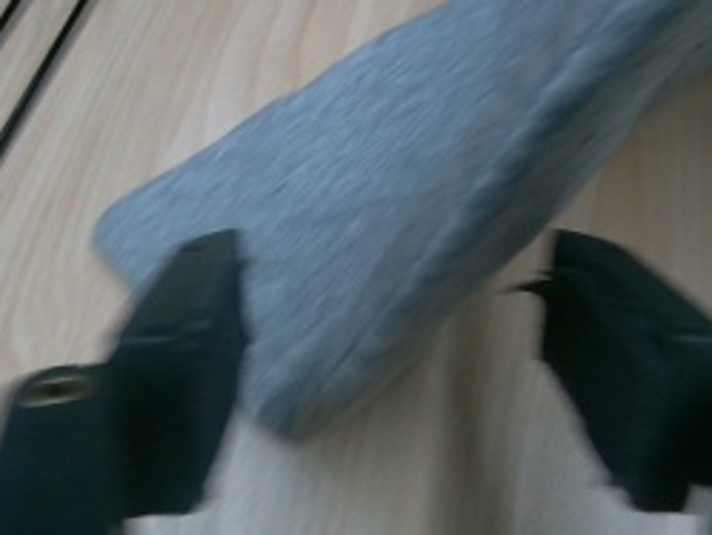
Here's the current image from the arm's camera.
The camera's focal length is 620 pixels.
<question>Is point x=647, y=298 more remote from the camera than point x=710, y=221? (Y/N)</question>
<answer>N</answer>
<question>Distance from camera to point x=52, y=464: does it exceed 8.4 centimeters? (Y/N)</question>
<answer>N</answer>
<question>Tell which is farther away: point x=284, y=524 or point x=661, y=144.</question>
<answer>point x=661, y=144</answer>
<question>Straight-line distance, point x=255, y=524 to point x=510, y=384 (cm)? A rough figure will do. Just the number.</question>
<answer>7</answer>
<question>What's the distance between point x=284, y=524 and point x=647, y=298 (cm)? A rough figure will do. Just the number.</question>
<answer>10</answer>
